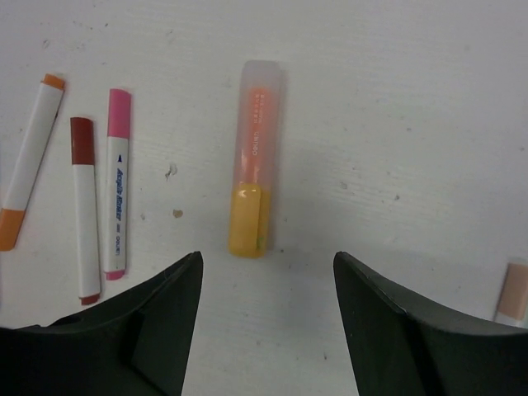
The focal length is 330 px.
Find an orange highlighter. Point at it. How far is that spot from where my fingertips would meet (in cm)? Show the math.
Where the fingertips would meet: pixel (267, 242), depth: about 14.9 cm
Orange highlighter: pixel (261, 74), depth: about 19.5 cm
Ahead = object depth - fingertip depth = 19.5 - 14.9 = 4.6 cm
Right of the fingertips: about -0.4 cm
Down from the fingertips: about -9.5 cm
Total distance = sqrt(ahead^2 + right^2 + down^2) = sqrt(4.6^2 + (-0.4)^2 + (-9.5)^2) = 10.6 cm
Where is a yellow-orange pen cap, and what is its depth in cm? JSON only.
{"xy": [11, 219], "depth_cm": 21.5}
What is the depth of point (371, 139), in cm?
19.7
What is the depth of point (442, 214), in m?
0.196
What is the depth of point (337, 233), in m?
0.202
